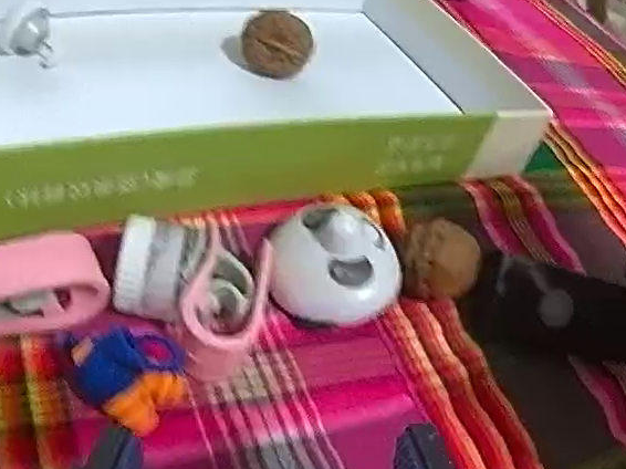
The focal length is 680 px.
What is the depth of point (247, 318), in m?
0.18
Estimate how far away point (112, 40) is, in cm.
28.7
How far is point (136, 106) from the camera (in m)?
0.26
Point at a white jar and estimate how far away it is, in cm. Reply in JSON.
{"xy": [158, 264], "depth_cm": 17.7}
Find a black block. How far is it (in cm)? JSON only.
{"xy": [567, 309], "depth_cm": 20.6}
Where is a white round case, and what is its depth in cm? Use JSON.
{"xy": [335, 264], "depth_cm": 19.8}
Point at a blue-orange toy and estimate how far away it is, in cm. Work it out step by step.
Position in the image: (125, 364)
Edge pixels: (67, 378), (189, 382)
Size in the image = sqrt((189 - 67)^2 + (382 - 378)^2) = 122 px
Actual size: about 3.1 cm
Distance = focal length * actual size / size in the image = 680 * 3.1 / 122 = 17.3 cm
